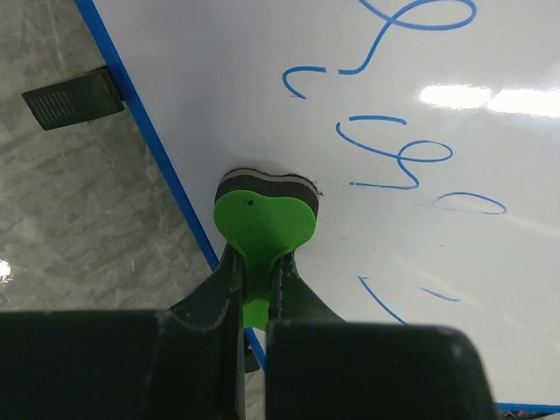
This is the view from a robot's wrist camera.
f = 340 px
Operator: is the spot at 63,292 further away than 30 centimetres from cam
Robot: no
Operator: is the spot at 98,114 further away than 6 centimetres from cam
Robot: yes
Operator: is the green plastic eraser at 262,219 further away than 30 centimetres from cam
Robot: no
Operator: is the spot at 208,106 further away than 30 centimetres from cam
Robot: no
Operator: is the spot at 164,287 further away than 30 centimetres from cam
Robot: no
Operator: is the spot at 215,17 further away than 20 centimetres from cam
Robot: no
